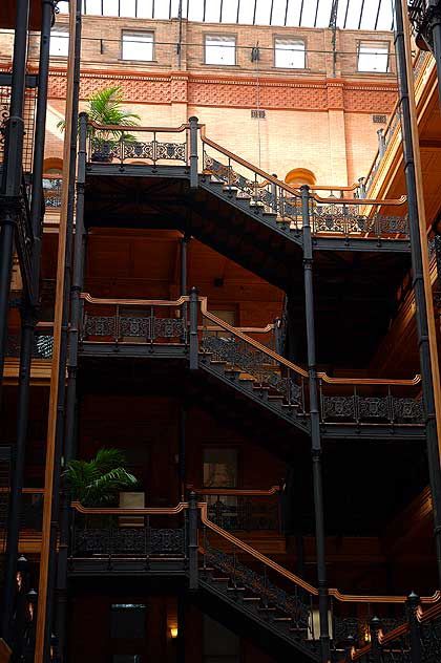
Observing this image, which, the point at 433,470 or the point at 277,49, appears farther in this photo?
the point at 277,49

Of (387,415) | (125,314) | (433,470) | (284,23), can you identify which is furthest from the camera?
(284,23)

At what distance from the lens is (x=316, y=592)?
19.7m

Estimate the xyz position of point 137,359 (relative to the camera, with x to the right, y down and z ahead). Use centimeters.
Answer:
(-170, 57, 2231)

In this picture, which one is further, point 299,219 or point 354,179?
point 354,179

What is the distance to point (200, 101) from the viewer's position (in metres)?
31.5

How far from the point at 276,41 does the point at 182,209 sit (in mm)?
10596

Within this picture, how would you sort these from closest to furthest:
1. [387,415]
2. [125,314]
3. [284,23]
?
[387,415], [125,314], [284,23]

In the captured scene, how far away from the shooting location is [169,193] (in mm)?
24203

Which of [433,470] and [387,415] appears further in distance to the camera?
[387,415]

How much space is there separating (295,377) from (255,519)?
10.9 ft

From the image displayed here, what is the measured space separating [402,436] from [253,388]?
311 cm

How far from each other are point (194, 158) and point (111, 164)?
1863 millimetres

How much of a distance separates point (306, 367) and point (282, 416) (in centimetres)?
558

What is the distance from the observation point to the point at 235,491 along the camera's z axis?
76.4ft

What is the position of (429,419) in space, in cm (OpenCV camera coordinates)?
(313, 131, 1634)

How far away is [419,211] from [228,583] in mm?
7593

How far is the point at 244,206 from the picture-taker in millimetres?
23109

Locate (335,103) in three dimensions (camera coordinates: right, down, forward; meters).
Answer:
(3.32, -6.59, 31.58)

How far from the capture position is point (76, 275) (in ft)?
73.7

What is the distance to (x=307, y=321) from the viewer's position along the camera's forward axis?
2244cm

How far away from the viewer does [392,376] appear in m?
26.5

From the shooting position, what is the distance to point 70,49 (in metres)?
19.9
